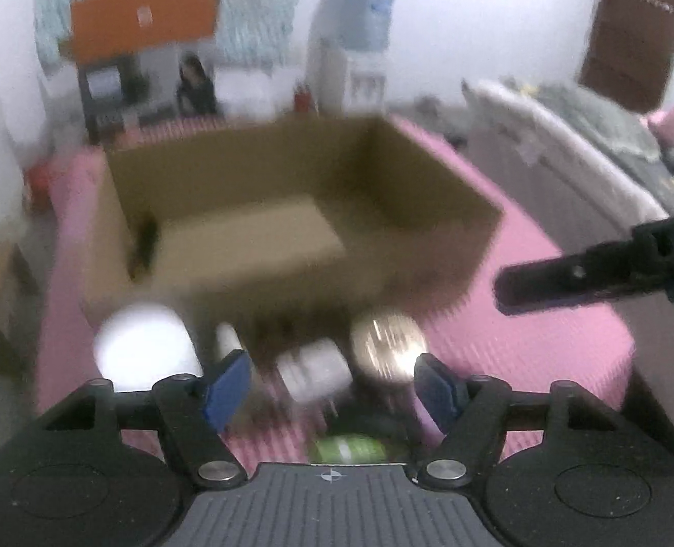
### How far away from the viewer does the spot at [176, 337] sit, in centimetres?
17.6 centimetres

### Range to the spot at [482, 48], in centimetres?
194.4 centimetres

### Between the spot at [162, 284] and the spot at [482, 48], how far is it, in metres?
2.365 metres

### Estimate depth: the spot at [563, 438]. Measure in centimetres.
6.4 centimetres

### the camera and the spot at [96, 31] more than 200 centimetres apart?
no

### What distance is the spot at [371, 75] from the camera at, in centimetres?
165.5 centimetres

